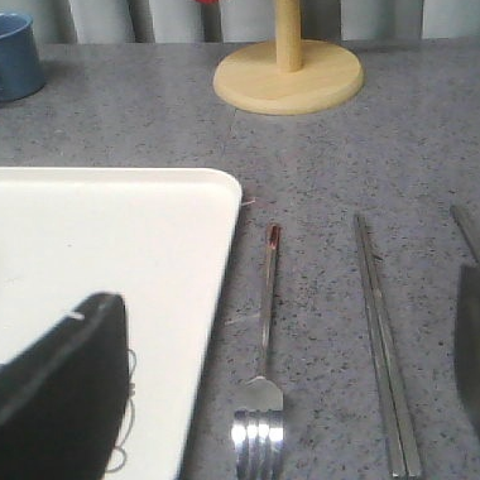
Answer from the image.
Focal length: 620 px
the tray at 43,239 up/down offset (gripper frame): 12.7 centimetres down
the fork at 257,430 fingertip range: 20.7 centimetres
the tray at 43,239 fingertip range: 35.1 centimetres
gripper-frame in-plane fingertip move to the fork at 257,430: 1.6 centimetres to the left, 15.4 centimetres down
